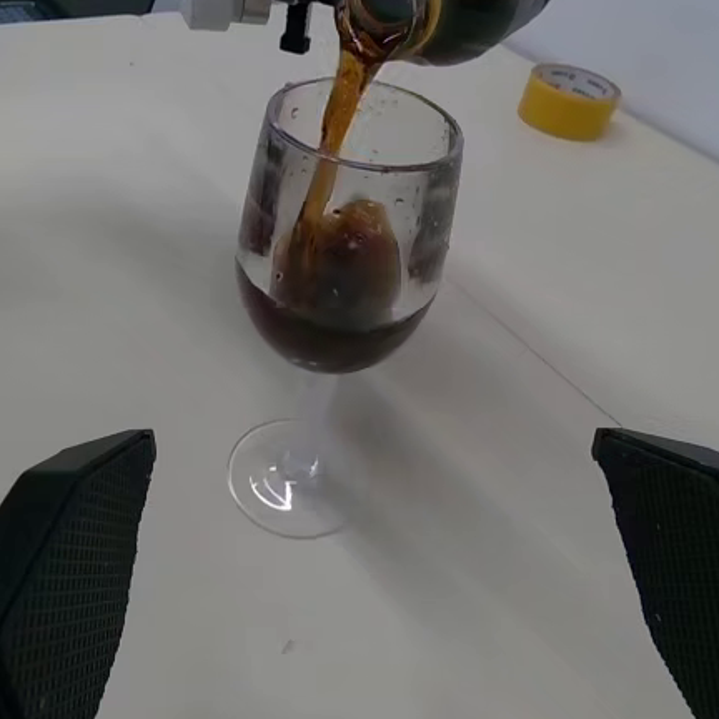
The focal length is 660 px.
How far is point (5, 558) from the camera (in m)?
0.064
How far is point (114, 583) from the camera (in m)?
0.085
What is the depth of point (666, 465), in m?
0.084
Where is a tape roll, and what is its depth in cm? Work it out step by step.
Pixel: (570, 104)
Endpoints: (525, 88), (610, 116)
Size in pixels = √((610 − 525)² + (116 − 88)²) = 89 px
Real size ≈ 8.8 cm
Depth = focal length × real size / size in pixels = 660 × 8.8 / 89 = 65.3 cm
